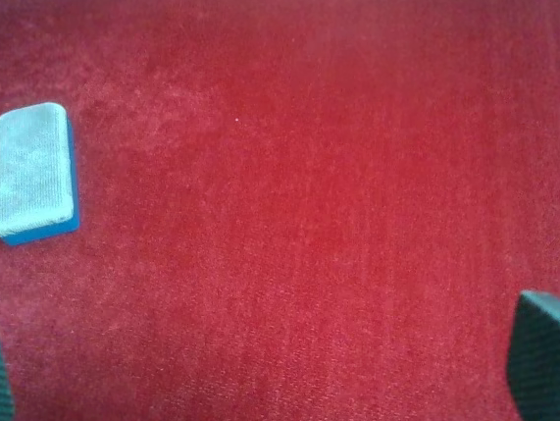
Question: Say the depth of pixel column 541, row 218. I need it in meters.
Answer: 0.417

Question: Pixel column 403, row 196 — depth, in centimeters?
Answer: 43.6

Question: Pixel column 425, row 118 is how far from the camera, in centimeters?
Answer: 47.7

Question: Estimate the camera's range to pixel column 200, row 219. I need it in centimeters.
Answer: 43.8

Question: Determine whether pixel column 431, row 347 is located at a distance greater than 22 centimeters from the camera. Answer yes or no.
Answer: Yes.

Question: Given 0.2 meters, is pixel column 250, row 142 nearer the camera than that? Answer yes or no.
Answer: No.

